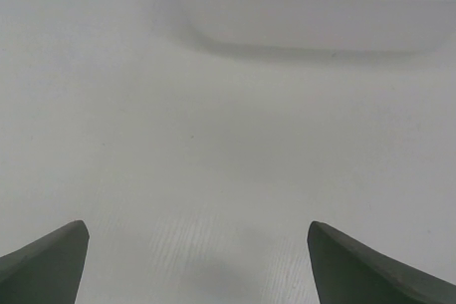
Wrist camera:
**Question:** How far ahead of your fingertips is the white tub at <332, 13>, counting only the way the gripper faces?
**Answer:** 246mm

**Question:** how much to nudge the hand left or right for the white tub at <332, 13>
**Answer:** right: 117mm

